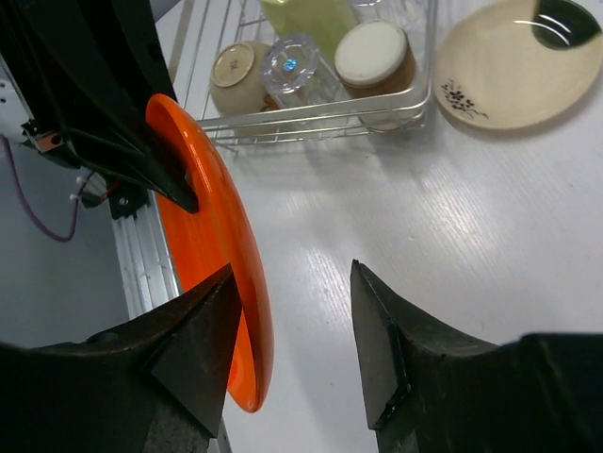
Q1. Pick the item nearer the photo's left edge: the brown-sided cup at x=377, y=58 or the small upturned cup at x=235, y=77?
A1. the small upturned cup

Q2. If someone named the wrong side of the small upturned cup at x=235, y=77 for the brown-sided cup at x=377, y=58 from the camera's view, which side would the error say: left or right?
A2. left

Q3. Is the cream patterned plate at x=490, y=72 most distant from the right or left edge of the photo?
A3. left

